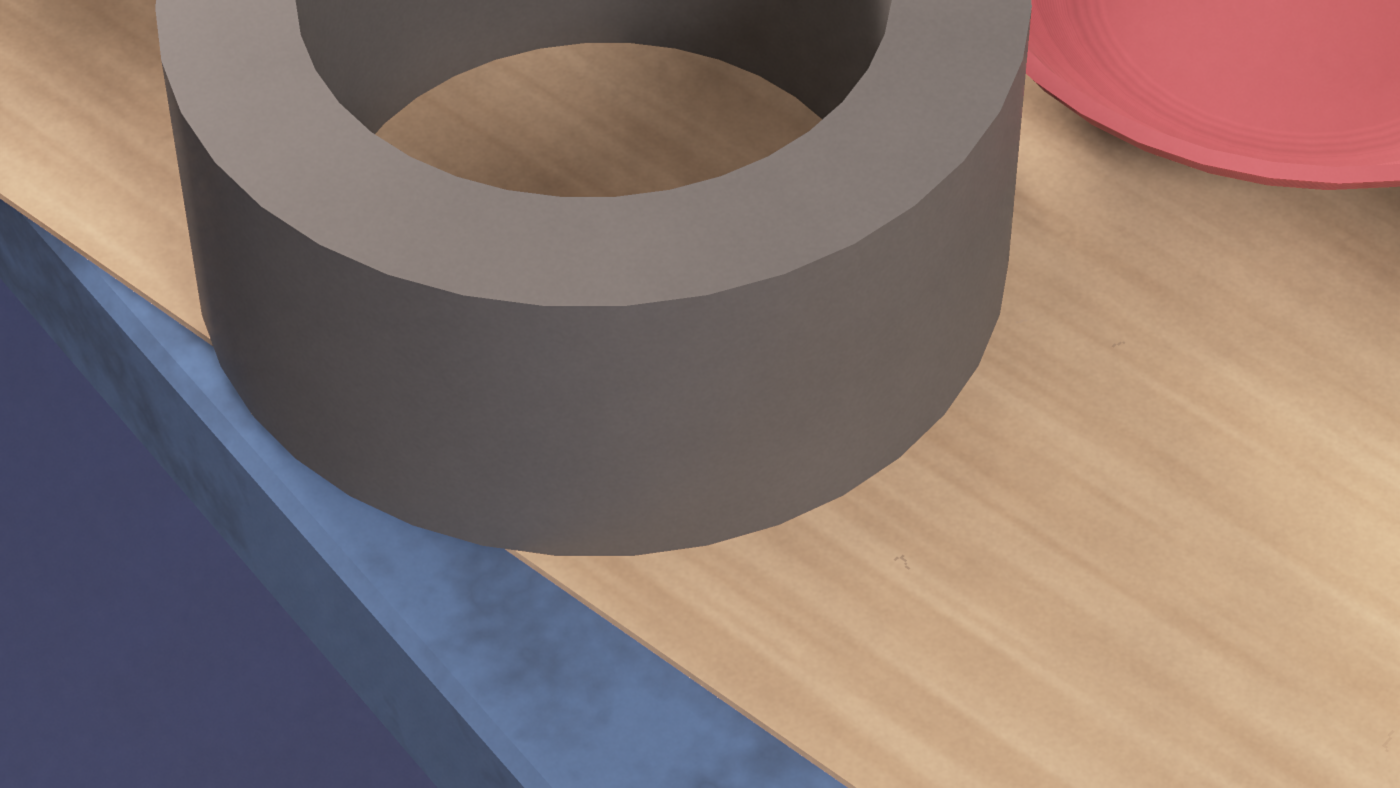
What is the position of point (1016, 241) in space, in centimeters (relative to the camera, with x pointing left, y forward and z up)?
(-4.3, 50.7, 2.1)

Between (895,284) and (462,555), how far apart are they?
0.067 m

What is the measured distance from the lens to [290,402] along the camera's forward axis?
0.473m

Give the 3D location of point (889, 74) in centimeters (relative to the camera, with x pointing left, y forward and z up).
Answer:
(-2.4, 46.0, 4.0)

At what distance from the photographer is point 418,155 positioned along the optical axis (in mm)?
518

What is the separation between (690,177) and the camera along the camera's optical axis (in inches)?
20.28

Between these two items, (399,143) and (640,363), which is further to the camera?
(399,143)

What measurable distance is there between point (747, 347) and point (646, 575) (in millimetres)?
39

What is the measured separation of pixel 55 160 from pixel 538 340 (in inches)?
4.26

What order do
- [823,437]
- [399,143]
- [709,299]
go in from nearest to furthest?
[709,299] < [823,437] < [399,143]

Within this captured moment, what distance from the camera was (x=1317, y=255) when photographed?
505 mm

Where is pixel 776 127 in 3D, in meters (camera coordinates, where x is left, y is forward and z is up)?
(-0.011, 0.521, 0.038)

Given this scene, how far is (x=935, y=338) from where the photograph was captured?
0.472 meters

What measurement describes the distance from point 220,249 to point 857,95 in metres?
0.083

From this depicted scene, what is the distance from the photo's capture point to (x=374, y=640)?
0.475m

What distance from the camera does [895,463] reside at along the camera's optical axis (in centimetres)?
48.2

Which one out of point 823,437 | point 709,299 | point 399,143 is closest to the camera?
point 709,299

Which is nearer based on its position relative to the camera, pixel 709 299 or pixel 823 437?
pixel 709 299

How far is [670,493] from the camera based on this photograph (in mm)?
464

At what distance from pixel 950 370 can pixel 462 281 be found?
0.075 meters

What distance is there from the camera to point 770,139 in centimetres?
52.0

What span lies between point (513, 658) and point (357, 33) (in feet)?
0.310

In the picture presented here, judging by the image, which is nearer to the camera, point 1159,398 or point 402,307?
point 402,307
